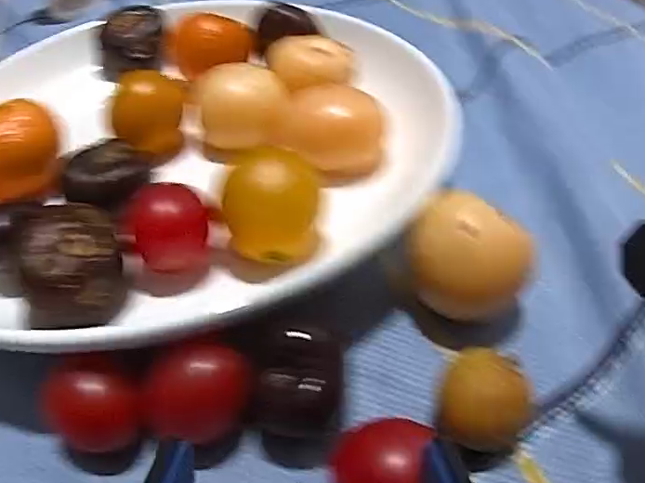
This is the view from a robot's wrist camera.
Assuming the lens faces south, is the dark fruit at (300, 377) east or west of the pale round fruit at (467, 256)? east
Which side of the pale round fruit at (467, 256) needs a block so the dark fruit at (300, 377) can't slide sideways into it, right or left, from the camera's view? left
